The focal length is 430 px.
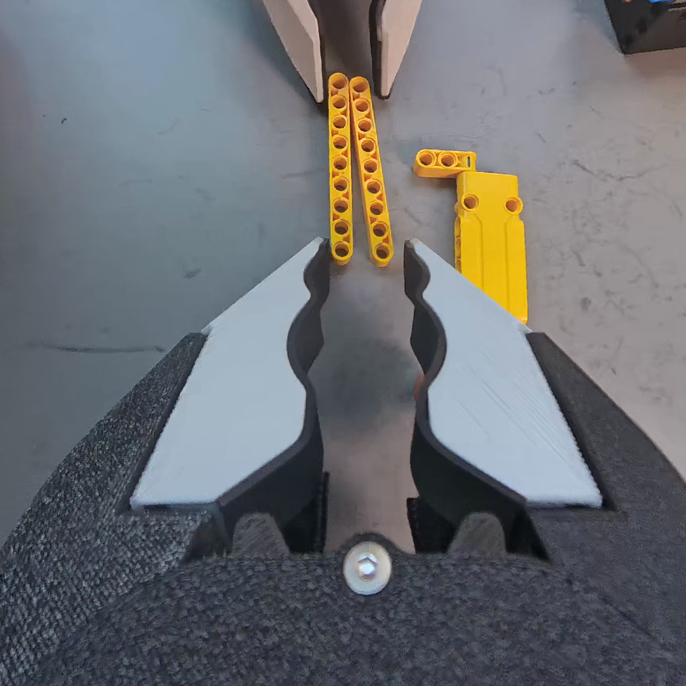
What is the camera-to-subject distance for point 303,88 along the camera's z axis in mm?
157

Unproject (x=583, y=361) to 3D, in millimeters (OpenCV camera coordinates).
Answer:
(89, 6, 156)

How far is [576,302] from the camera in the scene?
157 mm

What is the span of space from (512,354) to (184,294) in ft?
0.365

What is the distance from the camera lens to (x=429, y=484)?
0.079 metres

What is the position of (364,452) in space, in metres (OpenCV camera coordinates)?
(0.008, 0.035, 0.152)

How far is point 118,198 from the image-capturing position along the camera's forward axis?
15.3cm

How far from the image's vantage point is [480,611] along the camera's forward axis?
51 millimetres

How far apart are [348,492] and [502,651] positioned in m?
0.105

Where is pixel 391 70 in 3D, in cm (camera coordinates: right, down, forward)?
(1.8, -10.0, 14.5)

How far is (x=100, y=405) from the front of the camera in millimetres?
149

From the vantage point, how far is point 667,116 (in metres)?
0.162

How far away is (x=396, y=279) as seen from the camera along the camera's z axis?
15.5 cm

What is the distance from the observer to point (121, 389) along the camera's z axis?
0.150 m
